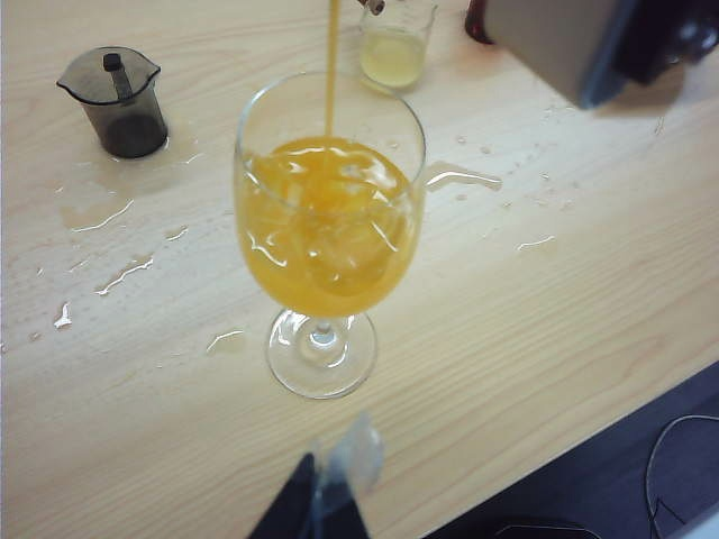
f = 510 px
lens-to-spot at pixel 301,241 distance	17.7 cm
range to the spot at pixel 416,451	31.7 cm
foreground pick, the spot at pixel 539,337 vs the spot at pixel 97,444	the spot at pixel 97,444
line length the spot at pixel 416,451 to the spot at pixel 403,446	0.8 cm
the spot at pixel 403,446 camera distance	31.8 cm
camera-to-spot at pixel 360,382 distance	33.4 cm
